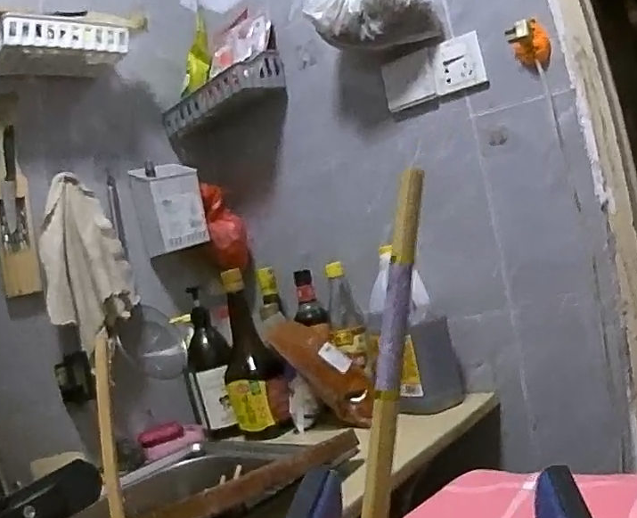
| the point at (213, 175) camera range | 115.2 cm. |
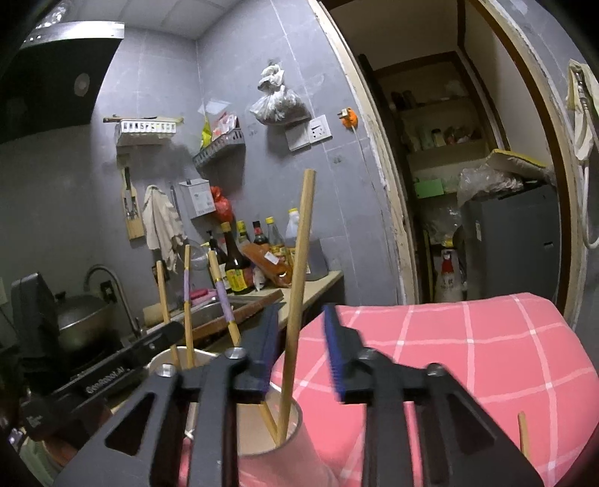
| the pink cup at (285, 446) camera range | 8.3 cm. |
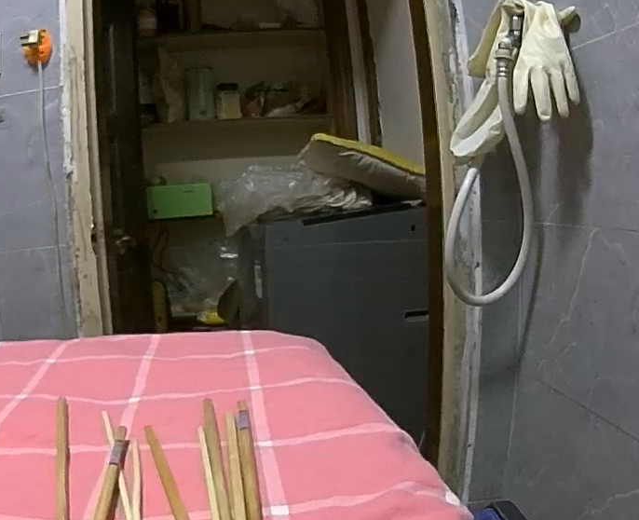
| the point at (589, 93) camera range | 82.9 cm. |
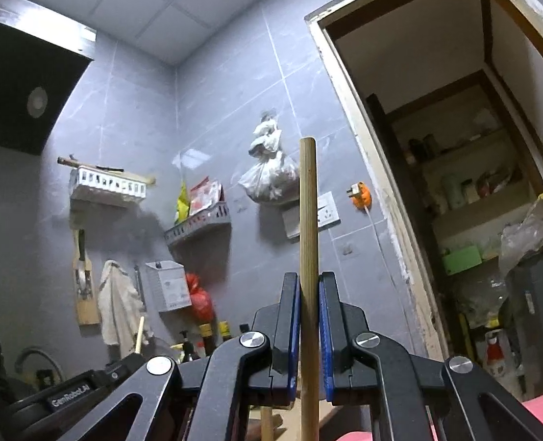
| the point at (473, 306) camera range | 154.8 cm. |
